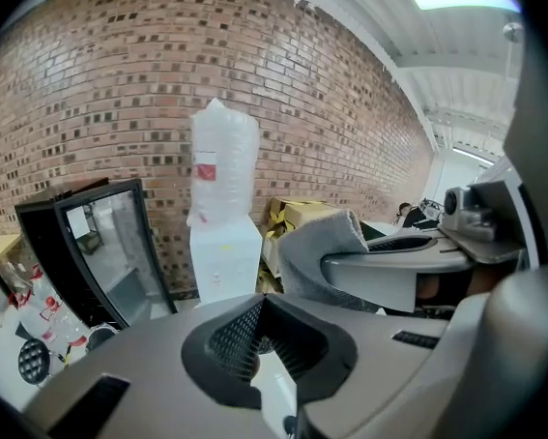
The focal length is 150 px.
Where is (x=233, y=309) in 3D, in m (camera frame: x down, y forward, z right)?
(0.054, 0.077, -0.024)

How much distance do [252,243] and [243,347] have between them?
51.9 cm

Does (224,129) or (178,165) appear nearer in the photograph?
(224,129)

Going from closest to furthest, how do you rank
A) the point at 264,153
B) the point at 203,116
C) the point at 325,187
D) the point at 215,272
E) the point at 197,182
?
the point at 203,116 → the point at 197,182 → the point at 215,272 → the point at 264,153 → the point at 325,187

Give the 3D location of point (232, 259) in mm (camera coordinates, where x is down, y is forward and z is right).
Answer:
(169, 585, -173)

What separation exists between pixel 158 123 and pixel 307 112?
82.7 cm

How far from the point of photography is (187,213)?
2.358 feet

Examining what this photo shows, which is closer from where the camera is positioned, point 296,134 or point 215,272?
point 215,272

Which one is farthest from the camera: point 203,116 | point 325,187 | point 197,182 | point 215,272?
point 325,187

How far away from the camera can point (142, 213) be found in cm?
51.2

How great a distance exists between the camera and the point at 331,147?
3.272ft

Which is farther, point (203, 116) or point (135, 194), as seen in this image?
point (135, 194)

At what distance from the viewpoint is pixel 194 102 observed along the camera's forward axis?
0.487 m

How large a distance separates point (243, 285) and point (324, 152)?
102.1 cm

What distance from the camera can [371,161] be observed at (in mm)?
1342

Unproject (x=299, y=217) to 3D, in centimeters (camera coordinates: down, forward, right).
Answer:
(-1.3, 76.4, 13.3)

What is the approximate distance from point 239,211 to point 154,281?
2.241 ft

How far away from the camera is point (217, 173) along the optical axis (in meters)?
0.456

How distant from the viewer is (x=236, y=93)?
0.547 m

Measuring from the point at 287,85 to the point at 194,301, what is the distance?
5.592 feet

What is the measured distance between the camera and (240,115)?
0.406 metres

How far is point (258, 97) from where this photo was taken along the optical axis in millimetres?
603

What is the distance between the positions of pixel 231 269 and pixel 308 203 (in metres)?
0.639
